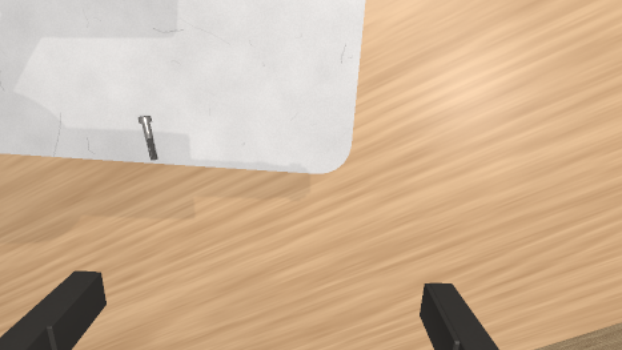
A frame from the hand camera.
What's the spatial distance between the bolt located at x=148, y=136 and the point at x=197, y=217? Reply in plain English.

~0.051 metres

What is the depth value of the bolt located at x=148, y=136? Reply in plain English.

Roughly 0.180 metres from the viewpoint.

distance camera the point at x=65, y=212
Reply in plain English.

Somewhere near 0.199 metres.

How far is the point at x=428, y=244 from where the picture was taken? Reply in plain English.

The point at x=428, y=244 sits about 0.201 metres away.

